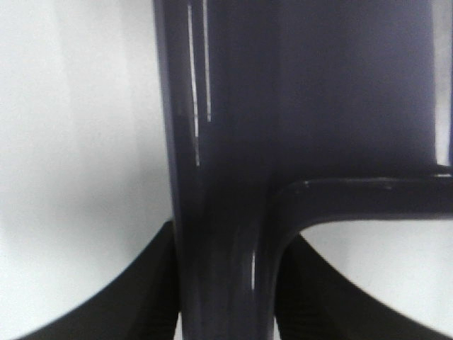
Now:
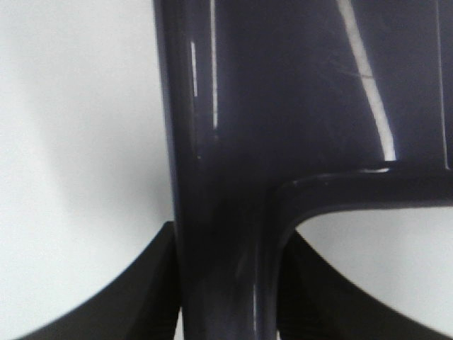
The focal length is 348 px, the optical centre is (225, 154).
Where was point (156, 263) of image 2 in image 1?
on the gripper
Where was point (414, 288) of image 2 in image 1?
out of view
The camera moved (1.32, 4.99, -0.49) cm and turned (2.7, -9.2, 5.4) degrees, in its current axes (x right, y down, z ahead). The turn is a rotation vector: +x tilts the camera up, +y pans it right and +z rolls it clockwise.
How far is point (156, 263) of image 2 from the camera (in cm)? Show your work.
In image 1: it moves with the camera, so can't triangulate
Depth by eye ~ 8.8 cm
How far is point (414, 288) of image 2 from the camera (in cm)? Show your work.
In image 1: out of view, so can't triangulate
Depth by eye ~ 15.5 cm
